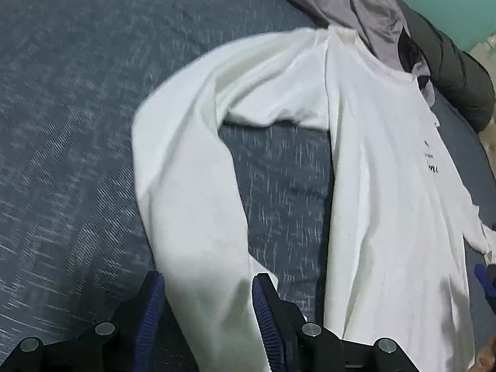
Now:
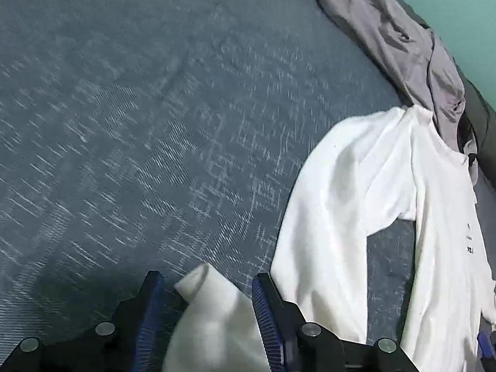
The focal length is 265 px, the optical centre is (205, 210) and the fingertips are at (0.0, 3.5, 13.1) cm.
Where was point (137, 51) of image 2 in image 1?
out of view
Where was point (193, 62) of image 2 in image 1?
[41, 34]
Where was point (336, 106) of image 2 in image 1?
[203, 32]
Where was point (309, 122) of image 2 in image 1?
[155, 50]
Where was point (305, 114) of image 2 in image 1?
[152, 44]
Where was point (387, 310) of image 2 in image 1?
[293, 235]
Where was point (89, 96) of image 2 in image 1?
out of view
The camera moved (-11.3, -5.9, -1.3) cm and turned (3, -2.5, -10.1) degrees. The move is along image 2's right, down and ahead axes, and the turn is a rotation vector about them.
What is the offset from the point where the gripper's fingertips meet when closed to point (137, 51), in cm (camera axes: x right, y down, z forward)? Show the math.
In image 1: out of view, so can't triangulate
Estimated depth: about 19.3 cm
Right of the camera: about -5.9 cm
Down from the camera: about -13.6 cm
Offset = (right, down, depth) - fingertips = (-5.9, -13.6, 19.3) - (0.0, 3.5, 13.1) = (-5.9, -17.1, 6.2) cm
Between the fingers? no
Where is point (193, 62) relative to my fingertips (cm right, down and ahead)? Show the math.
In image 1: (41, 34)
Lens distortion: too large to triangulate
Estimated depth: about 21.1 cm
Right of the camera: about -1.1 cm
Down from the camera: about -13.2 cm
Offset = (right, down, depth) - fingertips = (-1.1, -13.2, 21.1) - (0.0, 3.5, 13.1) = (-1.1, -16.7, 8.0) cm
Between the fingers? no
